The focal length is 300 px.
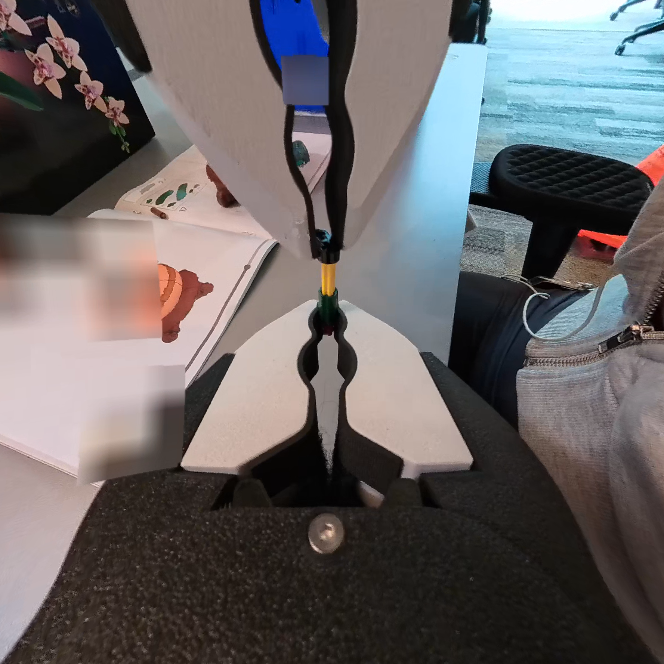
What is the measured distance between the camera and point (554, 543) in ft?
0.174

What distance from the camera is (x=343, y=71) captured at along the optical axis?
64mm

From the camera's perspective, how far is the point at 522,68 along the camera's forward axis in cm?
228.3

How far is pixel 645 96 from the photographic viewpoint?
6.305 ft

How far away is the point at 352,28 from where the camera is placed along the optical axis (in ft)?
0.197

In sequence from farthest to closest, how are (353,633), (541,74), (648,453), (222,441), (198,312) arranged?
(541,74), (198,312), (648,453), (222,441), (353,633)

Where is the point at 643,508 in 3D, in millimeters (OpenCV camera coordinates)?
(117, 67, 118)

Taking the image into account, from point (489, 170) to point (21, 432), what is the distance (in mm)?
515

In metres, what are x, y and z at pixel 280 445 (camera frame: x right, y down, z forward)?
(-0.012, 0.026, 0.068)

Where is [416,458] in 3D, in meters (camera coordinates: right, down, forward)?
(0.018, 0.027, 0.066)

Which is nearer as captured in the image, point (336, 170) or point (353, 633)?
point (353, 633)

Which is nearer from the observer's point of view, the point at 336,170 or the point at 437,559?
the point at 437,559

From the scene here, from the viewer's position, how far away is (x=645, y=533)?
0.393 ft

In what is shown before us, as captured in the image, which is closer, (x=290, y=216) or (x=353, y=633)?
(x=353, y=633)

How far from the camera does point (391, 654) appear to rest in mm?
39

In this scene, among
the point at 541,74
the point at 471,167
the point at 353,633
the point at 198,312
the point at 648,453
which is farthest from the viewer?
the point at 541,74

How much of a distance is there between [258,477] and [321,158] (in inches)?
13.48

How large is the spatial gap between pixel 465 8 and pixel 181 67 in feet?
0.194

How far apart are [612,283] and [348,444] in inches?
9.84

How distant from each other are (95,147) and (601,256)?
1.557 meters

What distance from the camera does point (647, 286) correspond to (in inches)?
5.87

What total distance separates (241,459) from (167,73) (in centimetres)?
7.8

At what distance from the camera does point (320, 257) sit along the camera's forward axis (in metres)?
0.097
